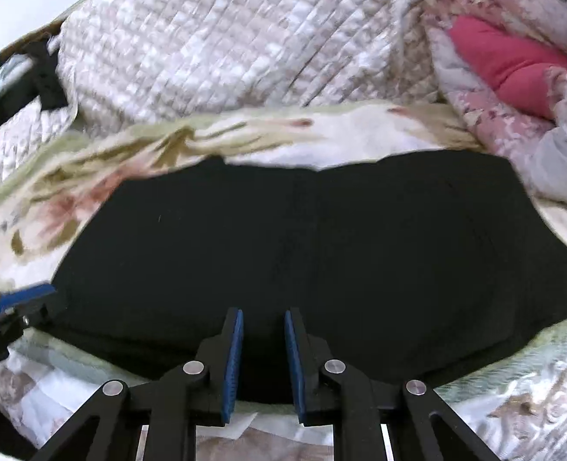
Input: how far away is the spot at pixel (445,239) from the camera in this shot
[millimeters] Answer in JSON.
Output: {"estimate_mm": 140}
Input: The spot at pixel (440,70) nearer to the lens than the spot at pixel (312,358)? Answer in JSON.
Output: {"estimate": false}
Input: depth from camera for the spot at pixel (64,342)
[millimeters] Answer in JSON.
Output: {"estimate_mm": 126}
Input: Check whether the distance from the camera to the spot at pixel (275,404) exceeds 90 millimetres. Answer in JSON.
Output: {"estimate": true}
Input: how far away is the spot at pixel (275,404) from the spot at pixel (64,342)
[millimeters] Answer in JSON.
Output: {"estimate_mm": 150}
Input: Could you estimate how far the spot at pixel (249,299) is from the camera? [millimeters] Answer in JSON.
Output: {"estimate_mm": 134}
